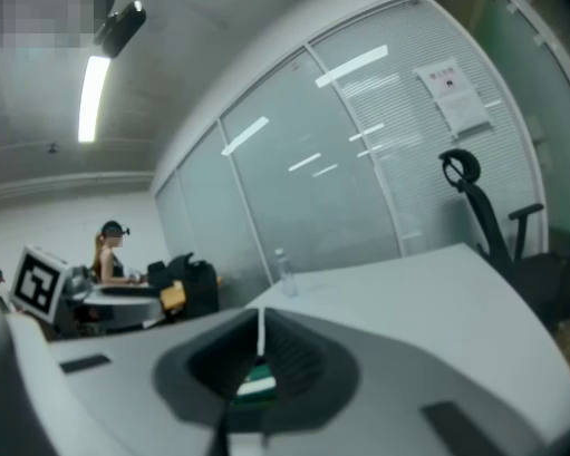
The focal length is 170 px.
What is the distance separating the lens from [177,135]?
76.42 inches

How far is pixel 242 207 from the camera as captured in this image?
1554 millimetres

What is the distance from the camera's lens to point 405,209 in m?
0.93

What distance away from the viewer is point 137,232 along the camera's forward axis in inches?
92.52

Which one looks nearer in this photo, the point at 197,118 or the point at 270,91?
the point at 270,91

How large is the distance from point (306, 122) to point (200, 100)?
1517 mm

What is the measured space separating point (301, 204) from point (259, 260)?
2.243ft

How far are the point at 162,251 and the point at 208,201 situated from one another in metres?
1.78

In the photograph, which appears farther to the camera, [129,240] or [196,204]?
[129,240]

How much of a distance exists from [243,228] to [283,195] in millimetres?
544

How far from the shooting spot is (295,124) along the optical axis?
116.2cm

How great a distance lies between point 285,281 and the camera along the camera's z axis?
2.475 feet

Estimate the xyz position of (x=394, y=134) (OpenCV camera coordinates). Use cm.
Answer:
(68.1, -56.4, 87.7)

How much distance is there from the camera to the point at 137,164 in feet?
8.17

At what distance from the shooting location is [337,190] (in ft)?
3.66

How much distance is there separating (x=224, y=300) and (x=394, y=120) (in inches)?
95.93

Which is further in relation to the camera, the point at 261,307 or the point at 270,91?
the point at 270,91

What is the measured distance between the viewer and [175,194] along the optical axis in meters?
2.19

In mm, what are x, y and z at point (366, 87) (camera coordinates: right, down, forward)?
(561, -911, 875)

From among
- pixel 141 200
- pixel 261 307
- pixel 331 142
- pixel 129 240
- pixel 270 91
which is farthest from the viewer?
pixel 141 200

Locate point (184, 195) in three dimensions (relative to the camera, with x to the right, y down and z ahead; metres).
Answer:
(-1.392, -0.461, 2.063)

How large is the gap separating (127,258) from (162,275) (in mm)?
704

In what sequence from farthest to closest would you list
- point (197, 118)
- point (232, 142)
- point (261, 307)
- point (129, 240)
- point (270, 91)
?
1. point (129, 240)
2. point (197, 118)
3. point (232, 142)
4. point (270, 91)
5. point (261, 307)
